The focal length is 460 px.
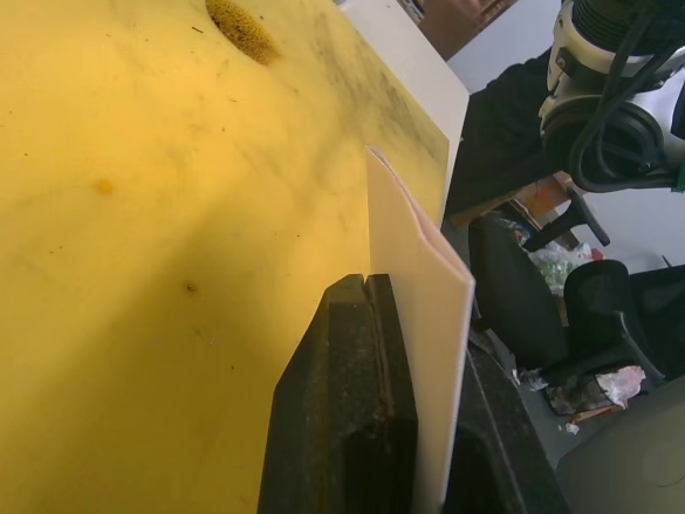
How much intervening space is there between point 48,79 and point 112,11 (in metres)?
0.050

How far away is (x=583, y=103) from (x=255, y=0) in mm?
191

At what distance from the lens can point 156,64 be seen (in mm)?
166

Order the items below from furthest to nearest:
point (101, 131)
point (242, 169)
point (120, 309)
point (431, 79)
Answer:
point (431, 79) > point (242, 169) > point (101, 131) > point (120, 309)

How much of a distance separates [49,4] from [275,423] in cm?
15.7

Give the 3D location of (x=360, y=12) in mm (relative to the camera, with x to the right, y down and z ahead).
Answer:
(16, -230, 430)

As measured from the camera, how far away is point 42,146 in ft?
0.390

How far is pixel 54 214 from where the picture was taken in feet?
0.369

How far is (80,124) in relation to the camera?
0.427 ft

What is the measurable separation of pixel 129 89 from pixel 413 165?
0.611ft

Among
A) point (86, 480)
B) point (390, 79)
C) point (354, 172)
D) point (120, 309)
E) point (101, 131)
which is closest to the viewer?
point (86, 480)

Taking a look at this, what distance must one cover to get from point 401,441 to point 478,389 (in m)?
0.013

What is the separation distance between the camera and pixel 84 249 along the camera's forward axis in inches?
4.47

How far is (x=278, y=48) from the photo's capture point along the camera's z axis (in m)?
0.240

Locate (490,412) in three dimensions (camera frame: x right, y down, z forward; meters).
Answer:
(0.019, 0.020, 0.061)

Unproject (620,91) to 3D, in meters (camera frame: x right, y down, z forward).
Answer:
(0.140, -0.083, 0.231)

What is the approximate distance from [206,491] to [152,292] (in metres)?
0.051

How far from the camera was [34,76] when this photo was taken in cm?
12.7

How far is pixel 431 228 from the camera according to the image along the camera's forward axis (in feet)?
0.207

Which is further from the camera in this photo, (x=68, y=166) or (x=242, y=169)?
(x=242, y=169)

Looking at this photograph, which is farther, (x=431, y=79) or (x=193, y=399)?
(x=431, y=79)

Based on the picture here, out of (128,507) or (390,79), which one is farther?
(390,79)

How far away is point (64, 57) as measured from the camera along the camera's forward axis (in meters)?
0.138
